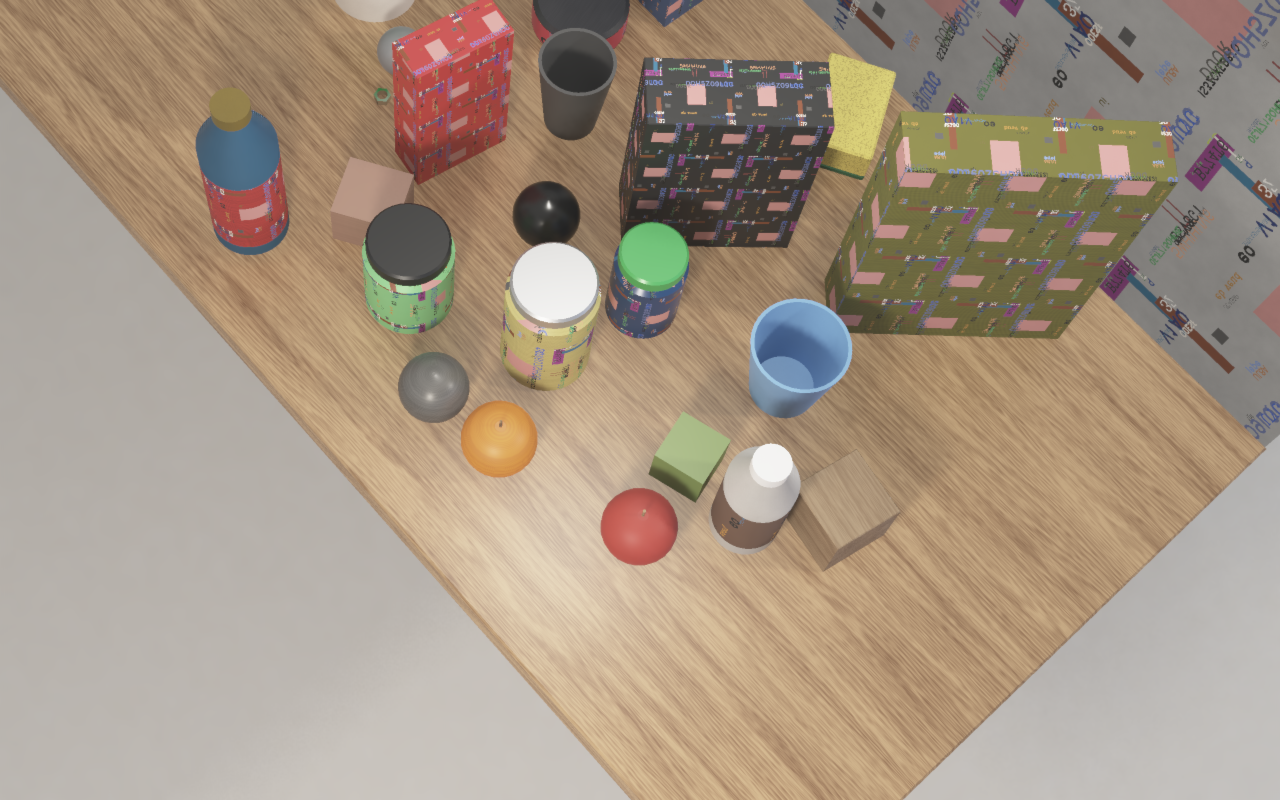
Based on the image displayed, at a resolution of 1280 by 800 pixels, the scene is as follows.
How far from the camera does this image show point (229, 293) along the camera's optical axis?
153.0cm

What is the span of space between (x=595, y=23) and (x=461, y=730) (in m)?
0.842

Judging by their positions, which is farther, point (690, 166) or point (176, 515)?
point (176, 515)

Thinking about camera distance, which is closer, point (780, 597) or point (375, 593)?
point (780, 597)

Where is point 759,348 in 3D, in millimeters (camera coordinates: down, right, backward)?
(-42, 97, -1521)

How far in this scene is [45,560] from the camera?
2098 millimetres

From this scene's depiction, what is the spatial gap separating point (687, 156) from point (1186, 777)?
43.45 inches

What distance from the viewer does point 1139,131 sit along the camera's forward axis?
4.432 feet

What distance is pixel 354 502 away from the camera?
7.091ft

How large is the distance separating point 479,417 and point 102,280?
0.943 metres

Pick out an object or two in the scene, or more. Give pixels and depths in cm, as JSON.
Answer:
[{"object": "bottle", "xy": [754, 499], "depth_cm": 139.7}]

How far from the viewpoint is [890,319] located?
1551 mm

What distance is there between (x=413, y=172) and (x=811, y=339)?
36.3 cm

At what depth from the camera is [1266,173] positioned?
1.722 m

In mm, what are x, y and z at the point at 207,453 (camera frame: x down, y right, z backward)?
(62, -500, -2165)

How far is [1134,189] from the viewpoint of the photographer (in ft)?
4.425

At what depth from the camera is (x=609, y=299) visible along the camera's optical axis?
1.527 metres

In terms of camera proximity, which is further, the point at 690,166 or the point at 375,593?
the point at 375,593
